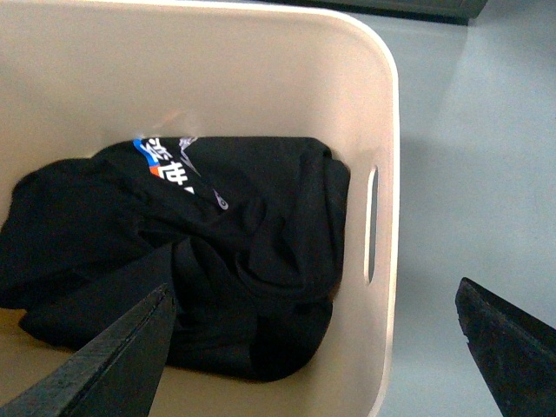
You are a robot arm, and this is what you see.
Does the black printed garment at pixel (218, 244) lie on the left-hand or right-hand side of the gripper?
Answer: With the gripper as reference, the black printed garment at pixel (218, 244) sits to the left.
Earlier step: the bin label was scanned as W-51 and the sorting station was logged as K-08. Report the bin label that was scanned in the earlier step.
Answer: W-51
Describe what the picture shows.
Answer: A crumpled black piece of clothing with a white, blue and orange print lies in a beige bin on a grey surface, with dark gripper fingers at the lower edges.
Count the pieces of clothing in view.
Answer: There is one piece of clothing.
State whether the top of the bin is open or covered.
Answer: Open
